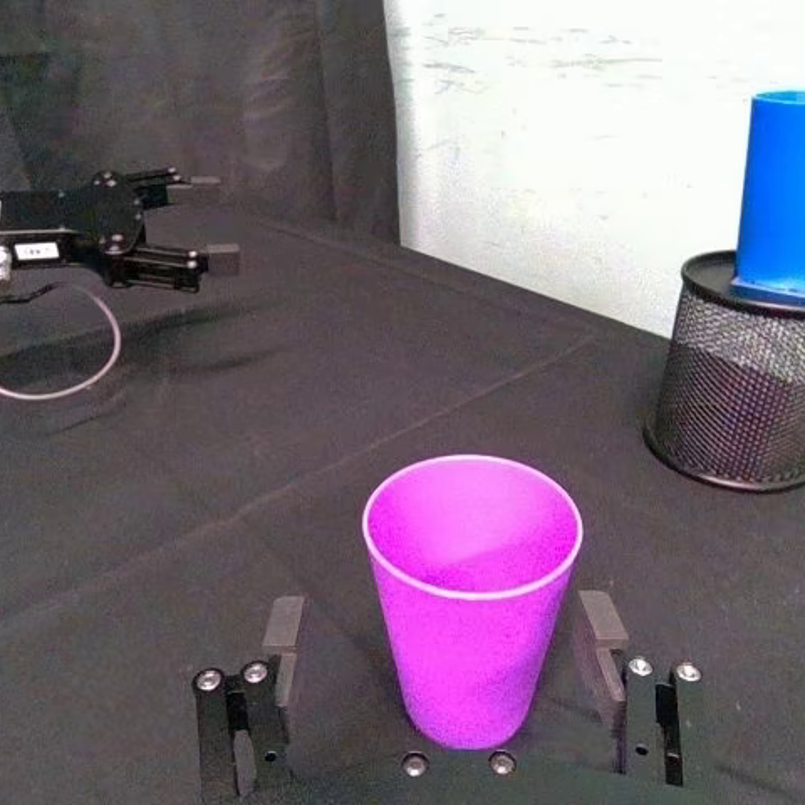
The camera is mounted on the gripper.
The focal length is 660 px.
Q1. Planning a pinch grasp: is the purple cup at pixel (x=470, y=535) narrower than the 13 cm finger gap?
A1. yes

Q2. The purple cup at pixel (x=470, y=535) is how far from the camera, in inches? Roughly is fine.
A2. 9 in

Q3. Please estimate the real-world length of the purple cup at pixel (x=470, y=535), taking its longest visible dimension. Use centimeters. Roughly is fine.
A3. 9 cm

